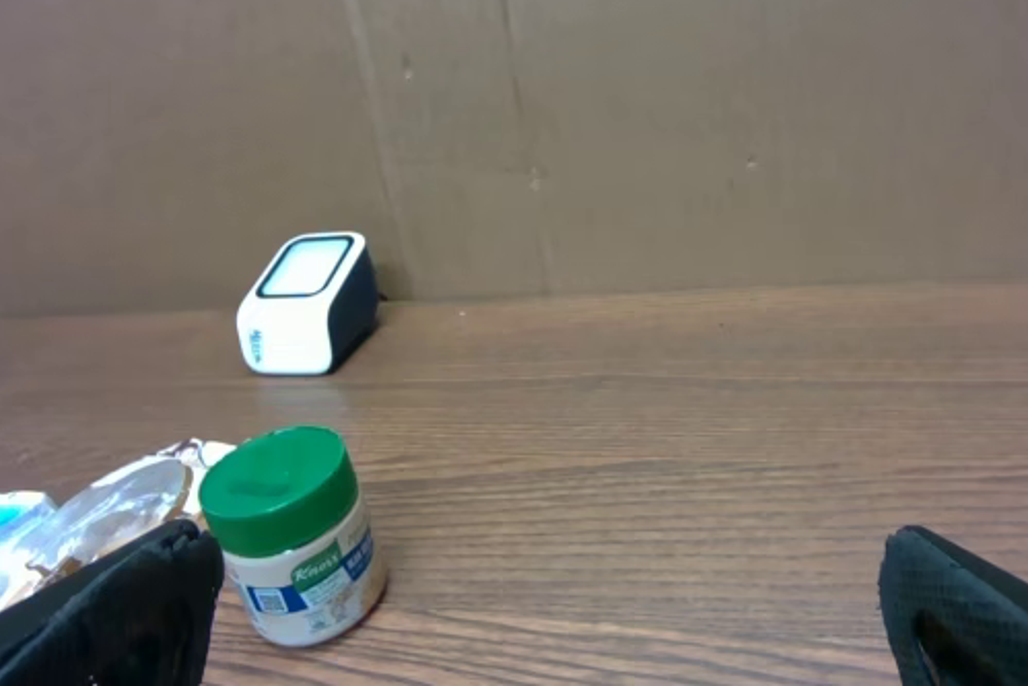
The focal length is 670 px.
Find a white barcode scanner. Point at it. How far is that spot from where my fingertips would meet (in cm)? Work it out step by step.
Where the fingertips would meet: pixel (561, 558), depth ≈ 9.5 cm
White barcode scanner: pixel (305, 322), depth ≈ 55.6 cm
Ahead = object depth − fingertip depth = 55.6 − 9.5 = 46.1 cm
Right of the fingertips ≈ -21.4 cm
Down from the fingertips ≈ -2.7 cm
Distance = √(ahead² + right² + down²) = √(46.1² + (-21.4)² + (-2.7)²) = 50.9 cm
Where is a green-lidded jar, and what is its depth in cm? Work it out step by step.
Location: (277, 493)
Edge pixels: (258, 436), (331, 636)
Size in pixels = √((331 − 258)² + (636 − 436)²) = 213 px
Real size ≈ 10.0 cm
Distance from the camera = focal length × real size / size in pixels = 670 × 10.0 / 213 = 31.5 cm
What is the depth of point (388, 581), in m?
0.347
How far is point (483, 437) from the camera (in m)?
0.456
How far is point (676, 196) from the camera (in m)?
0.601
